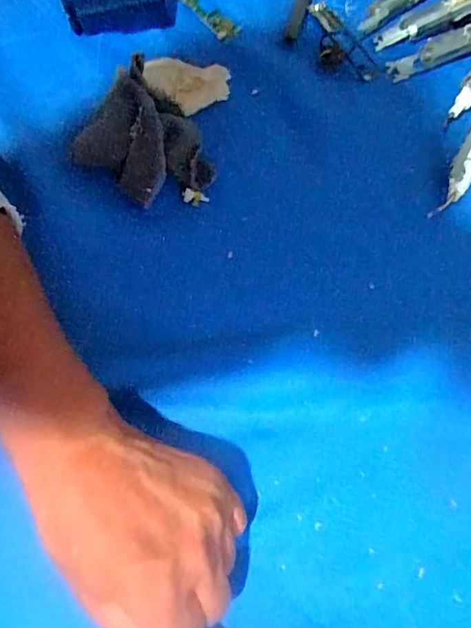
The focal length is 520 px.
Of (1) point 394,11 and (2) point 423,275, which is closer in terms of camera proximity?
(2) point 423,275

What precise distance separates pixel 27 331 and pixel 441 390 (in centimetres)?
25.3

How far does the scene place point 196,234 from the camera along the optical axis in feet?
1.207

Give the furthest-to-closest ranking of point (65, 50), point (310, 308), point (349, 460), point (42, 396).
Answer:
1. point (65, 50)
2. point (310, 308)
3. point (349, 460)
4. point (42, 396)

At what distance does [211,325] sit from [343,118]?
7.82 inches

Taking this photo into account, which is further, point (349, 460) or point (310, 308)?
point (310, 308)

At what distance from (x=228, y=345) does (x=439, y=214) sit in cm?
17.5

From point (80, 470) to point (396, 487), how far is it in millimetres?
179

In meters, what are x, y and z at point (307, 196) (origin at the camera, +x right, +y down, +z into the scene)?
(0.053, -0.086, 0.379)

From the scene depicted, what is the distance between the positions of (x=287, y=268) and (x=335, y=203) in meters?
0.062

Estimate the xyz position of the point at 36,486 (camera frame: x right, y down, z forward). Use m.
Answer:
(-0.095, 0.082, 0.254)

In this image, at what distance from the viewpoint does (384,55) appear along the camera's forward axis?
0.428m

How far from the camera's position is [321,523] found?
0.301m

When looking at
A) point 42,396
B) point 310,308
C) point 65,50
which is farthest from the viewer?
point 65,50

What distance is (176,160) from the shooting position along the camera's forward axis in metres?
0.370

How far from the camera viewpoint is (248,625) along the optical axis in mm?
282

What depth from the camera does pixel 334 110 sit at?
407mm

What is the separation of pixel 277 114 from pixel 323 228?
0.109 m

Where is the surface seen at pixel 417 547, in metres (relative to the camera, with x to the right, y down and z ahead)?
(0.102, 0.131, 0.298)

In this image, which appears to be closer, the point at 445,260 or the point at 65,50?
the point at 445,260

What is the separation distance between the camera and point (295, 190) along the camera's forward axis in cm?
38.0

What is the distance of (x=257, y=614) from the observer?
0.285 meters

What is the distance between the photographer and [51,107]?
15.84 inches
